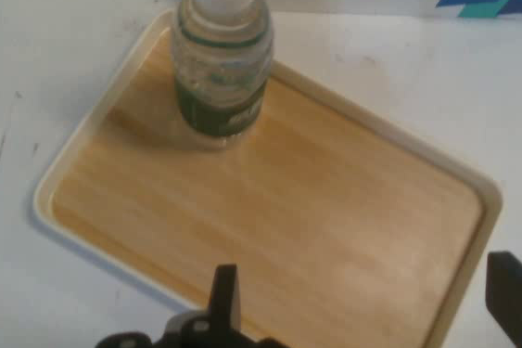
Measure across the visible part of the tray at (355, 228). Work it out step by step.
True size: about 30.1 cm
Opposite edges: (94, 108), (457, 305)
Size in pixels = sqrt((457 - 94)^2 + (305 - 108)^2) = 413 px
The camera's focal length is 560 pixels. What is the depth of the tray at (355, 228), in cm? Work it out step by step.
Depth = focal length * true size / size in pixels = 560 * 30.1 / 413 = 40.8 cm
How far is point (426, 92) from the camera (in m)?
0.451
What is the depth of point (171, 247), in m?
0.402
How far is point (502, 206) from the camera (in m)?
0.424
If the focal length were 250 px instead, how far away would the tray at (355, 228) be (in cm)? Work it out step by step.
Depth = focal length * true size / size in pixels = 250 * 30.1 / 413 = 18.2 cm
